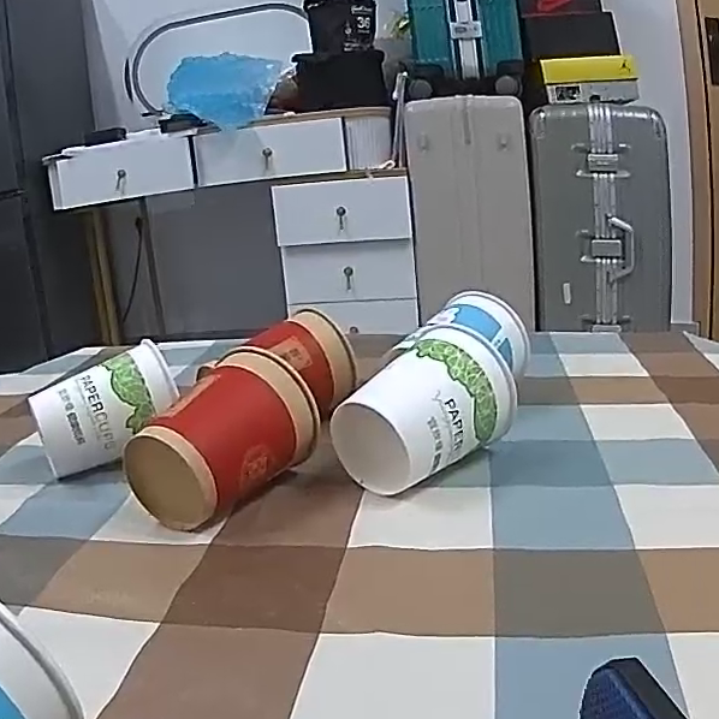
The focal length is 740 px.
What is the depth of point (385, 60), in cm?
171.8
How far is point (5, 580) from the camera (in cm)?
33.2
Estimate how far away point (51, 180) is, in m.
1.96
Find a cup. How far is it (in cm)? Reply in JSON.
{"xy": [440, 398], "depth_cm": 35.9}
